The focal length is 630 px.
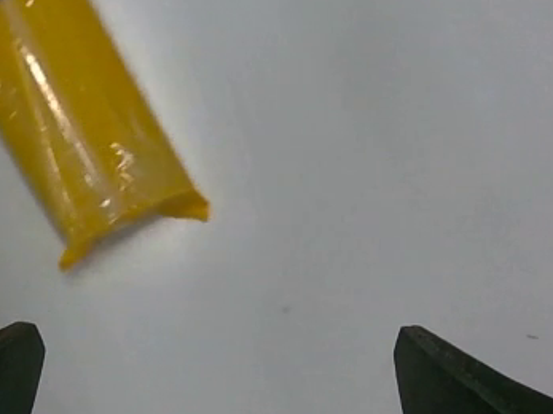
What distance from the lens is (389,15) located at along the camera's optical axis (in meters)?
0.420

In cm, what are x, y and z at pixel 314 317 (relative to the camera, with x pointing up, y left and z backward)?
(-6.6, -2.2, -37.0)

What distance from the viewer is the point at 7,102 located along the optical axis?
33.7 centimetres

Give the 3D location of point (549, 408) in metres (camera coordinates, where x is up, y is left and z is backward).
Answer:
(-0.030, -0.040, -0.093)

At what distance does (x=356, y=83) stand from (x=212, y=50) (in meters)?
0.092

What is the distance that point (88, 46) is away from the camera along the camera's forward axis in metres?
0.357

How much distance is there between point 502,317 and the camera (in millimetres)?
394

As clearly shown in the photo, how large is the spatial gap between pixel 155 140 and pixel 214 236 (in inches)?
2.55

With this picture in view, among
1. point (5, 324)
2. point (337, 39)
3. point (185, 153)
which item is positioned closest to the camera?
point (5, 324)

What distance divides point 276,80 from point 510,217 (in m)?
0.173

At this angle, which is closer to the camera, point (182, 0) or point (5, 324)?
point (5, 324)

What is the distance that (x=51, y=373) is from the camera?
0.335 m

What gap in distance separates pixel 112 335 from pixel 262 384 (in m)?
0.091

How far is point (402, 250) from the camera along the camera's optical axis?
0.389m

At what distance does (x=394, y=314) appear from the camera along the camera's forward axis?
381mm

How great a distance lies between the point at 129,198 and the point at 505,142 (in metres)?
0.245

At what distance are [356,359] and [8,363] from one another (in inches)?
10.74

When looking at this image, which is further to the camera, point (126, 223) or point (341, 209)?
point (341, 209)

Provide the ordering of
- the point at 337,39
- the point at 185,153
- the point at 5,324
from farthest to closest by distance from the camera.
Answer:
the point at 337,39, the point at 185,153, the point at 5,324

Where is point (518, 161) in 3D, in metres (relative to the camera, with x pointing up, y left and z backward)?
(0.029, -0.157, -0.418)

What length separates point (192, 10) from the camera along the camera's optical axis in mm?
394

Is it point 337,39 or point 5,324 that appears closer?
point 5,324

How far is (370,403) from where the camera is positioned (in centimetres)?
36.7
